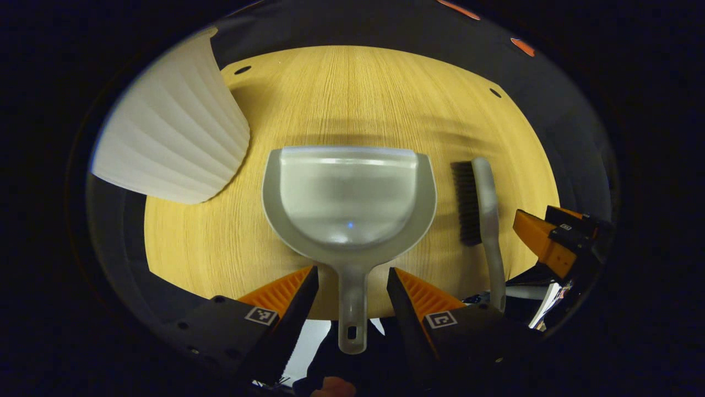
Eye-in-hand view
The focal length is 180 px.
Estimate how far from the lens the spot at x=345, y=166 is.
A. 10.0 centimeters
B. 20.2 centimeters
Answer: B. 20.2 centimeters
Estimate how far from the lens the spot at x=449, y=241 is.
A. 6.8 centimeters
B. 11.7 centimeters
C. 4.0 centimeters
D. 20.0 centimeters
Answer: D. 20.0 centimeters
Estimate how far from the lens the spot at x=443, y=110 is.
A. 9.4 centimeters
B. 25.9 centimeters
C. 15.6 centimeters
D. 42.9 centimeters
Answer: B. 25.9 centimeters
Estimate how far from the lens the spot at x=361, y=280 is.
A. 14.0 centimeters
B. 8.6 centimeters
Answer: A. 14.0 centimeters
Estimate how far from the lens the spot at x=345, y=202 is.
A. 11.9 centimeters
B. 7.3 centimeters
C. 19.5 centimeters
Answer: C. 19.5 centimeters
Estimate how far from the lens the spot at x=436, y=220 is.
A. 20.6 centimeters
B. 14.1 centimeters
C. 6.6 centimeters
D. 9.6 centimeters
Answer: A. 20.6 centimeters
